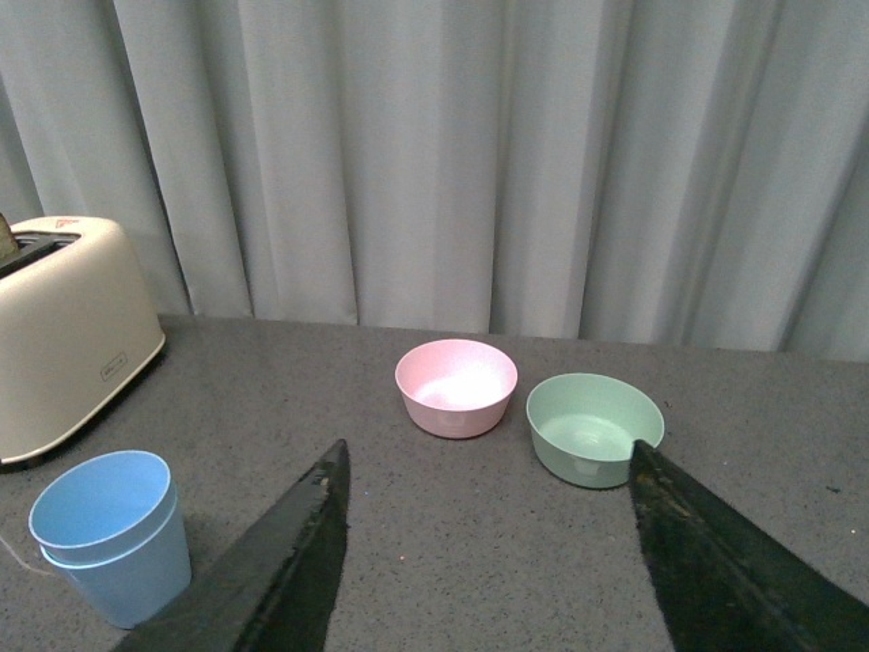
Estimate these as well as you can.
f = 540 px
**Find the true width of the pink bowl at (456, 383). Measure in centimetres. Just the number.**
11.3

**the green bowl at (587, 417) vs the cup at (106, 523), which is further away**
green bowl

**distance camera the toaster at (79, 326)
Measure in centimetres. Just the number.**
50.6

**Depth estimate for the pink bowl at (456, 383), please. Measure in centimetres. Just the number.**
58.5

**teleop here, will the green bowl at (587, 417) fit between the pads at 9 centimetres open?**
No.

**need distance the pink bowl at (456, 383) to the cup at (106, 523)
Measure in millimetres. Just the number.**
339

